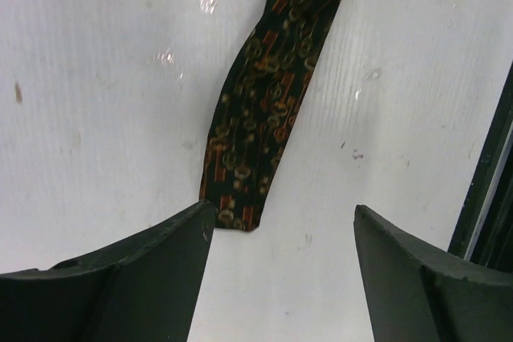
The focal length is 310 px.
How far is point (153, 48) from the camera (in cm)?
19.9
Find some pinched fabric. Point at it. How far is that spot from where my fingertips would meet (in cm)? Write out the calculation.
Where the fingertips would meet: at (282, 210), depth ≈ 14.9 cm
Pinched fabric: at (271, 73), depth ≈ 20.3 cm
Forward = object depth - fingertip depth = 20.3 - 14.9 = 5.4 cm
Right of the fingertips ≈ -1.0 cm
Down from the fingertips ≈ -8.4 cm
Distance = √(forward² + right² + down²) = √(5.4² + (-1.0)² + (-8.4)²) = 10.0 cm
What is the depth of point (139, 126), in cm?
21.6
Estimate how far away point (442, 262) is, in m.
0.079
